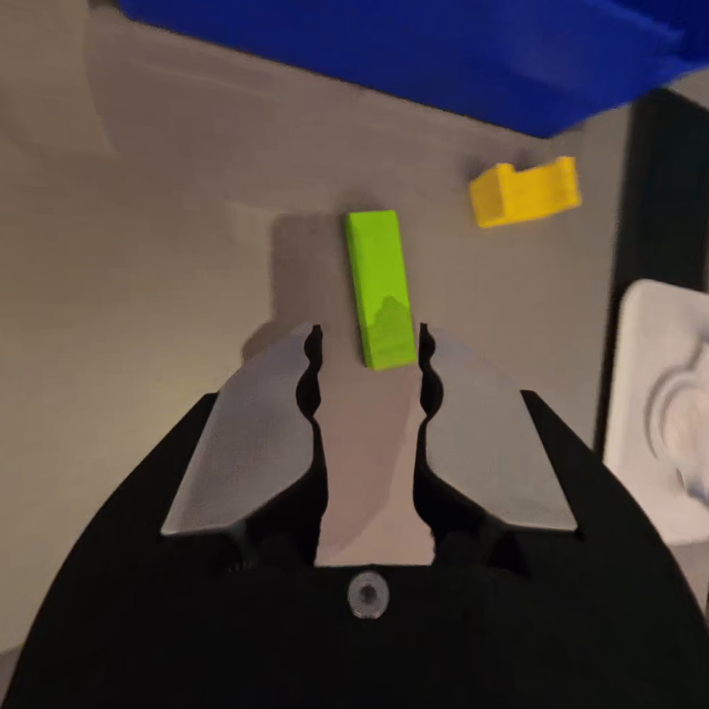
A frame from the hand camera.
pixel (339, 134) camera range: 21.0 cm
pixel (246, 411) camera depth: 9.0 cm
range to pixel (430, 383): 10.0 cm
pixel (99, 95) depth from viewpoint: 17.7 cm
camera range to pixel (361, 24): 16.0 cm
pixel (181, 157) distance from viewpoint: 18.8 cm
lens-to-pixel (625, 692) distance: 4.1 cm
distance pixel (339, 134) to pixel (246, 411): 18.9 cm
